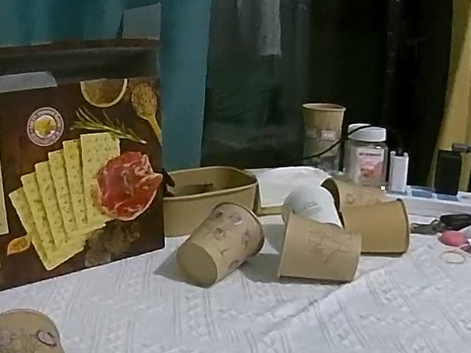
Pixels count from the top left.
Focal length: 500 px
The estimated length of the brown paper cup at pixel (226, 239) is 10 centimetres.
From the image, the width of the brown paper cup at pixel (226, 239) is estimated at 6 centimetres.
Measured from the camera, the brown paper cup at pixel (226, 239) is 52 centimetres away.
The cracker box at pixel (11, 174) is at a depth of 47 centimetres.
